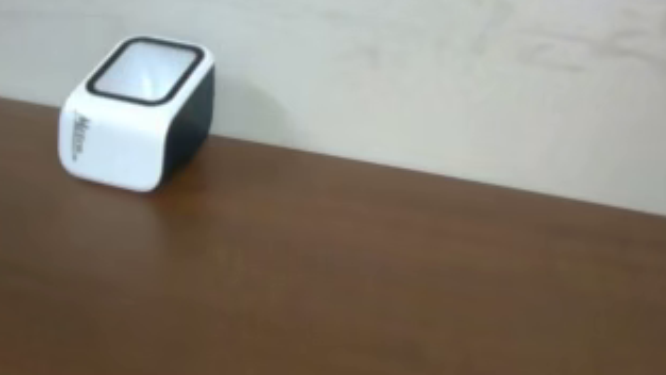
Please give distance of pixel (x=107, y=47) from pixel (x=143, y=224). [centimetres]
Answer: approx. 23.1 centimetres
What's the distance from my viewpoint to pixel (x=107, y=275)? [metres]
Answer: approx. 0.435 metres
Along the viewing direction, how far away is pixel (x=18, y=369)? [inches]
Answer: approx. 13.8 inches
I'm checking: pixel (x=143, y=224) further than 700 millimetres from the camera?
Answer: no
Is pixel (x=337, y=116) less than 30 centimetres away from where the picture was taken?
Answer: no
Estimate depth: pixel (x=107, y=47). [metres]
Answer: approx. 0.651 metres
